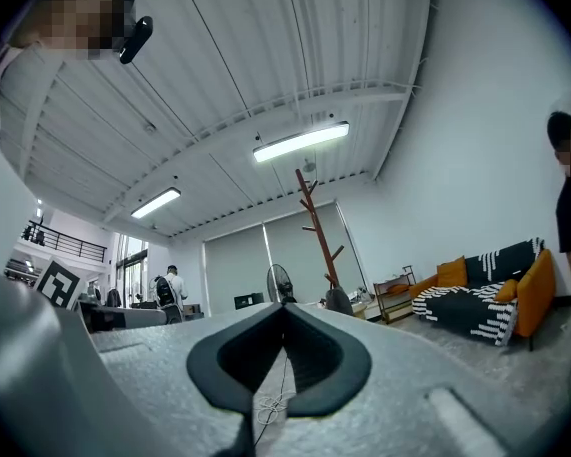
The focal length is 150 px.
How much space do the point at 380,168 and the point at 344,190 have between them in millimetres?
867

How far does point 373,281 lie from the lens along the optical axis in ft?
7.845

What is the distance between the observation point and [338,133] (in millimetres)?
1534

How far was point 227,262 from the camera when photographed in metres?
3.315

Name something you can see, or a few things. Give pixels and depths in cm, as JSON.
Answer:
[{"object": "cap", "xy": [339, 299], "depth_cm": 56.0}]

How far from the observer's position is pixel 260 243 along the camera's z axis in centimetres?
329.1

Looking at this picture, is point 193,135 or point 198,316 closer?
point 193,135

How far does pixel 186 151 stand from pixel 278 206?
2032 millimetres

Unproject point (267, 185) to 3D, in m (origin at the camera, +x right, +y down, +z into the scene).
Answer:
(-0.339, -0.808, 2.774)

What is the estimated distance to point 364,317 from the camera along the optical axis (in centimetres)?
180.3

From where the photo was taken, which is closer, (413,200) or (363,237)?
(413,200)

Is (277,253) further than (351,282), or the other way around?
(277,253)

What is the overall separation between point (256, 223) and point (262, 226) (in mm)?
157

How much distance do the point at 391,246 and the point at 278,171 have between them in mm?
2476

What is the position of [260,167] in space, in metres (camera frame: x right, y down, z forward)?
(-0.401, -0.977, 2.314)

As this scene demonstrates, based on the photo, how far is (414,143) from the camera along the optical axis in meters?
1.568

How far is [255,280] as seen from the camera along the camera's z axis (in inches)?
120.01

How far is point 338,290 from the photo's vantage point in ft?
1.903
